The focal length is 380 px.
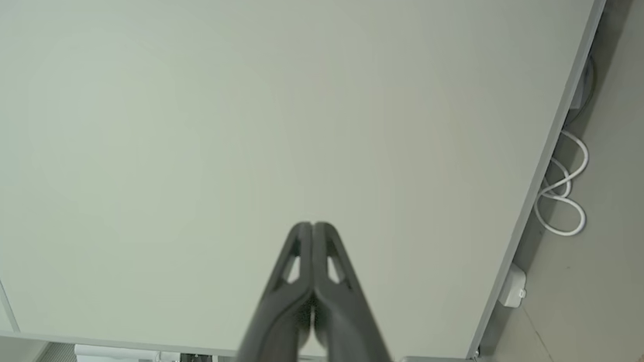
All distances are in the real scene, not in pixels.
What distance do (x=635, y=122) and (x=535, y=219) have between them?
0.994 feet

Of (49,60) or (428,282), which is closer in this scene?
(49,60)

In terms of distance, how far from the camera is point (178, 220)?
77.8cm

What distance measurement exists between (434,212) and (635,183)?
0.329m

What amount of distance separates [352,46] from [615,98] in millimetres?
462

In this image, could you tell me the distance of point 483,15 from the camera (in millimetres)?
629

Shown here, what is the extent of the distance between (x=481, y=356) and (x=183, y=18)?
42.81 inches

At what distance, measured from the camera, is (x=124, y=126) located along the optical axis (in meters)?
0.695

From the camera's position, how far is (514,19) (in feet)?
2.074

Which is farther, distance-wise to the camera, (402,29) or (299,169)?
(299,169)

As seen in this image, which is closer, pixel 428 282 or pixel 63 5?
pixel 63 5

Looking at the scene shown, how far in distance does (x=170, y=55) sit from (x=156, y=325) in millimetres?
641

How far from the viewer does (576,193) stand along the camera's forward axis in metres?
0.727

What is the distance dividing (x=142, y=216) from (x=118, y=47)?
0.326 metres

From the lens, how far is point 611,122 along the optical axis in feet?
2.162

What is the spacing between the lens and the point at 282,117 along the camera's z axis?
0.694 metres

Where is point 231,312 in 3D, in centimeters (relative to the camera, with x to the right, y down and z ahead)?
(-22.0, 31.6, 88.1)

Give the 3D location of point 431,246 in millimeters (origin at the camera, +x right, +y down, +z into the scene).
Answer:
(233, 140, 808)

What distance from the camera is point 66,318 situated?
0.891 metres

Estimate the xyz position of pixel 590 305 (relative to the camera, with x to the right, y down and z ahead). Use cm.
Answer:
(48.2, 22.2, 65.8)

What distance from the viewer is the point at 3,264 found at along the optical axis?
82.2cm
